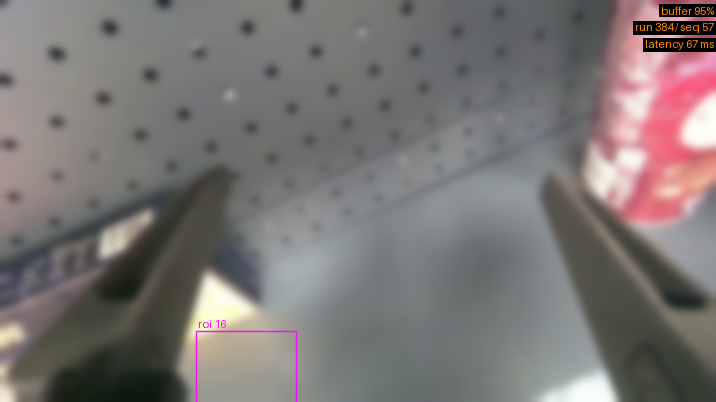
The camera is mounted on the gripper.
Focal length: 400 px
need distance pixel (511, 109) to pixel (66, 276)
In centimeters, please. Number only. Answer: 28.0
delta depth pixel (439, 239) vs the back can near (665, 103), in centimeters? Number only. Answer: 9.8
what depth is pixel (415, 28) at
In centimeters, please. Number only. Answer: 20.9
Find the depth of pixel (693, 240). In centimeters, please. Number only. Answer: 23.8
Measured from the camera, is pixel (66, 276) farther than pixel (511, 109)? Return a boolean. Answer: False
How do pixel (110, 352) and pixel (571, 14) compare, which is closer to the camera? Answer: pixel (110, 352)
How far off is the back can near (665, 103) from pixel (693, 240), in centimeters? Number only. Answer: 10.5
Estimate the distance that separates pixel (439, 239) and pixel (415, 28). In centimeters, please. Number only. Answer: 13.8
